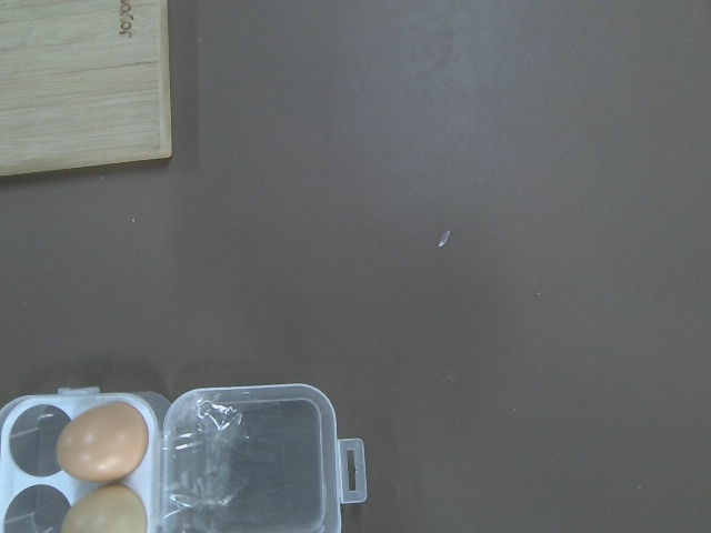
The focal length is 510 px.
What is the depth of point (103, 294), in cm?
35.1
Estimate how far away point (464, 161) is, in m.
0.35
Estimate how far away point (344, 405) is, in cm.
33.0
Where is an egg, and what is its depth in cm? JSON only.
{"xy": [102, 444], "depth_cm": 28.0}
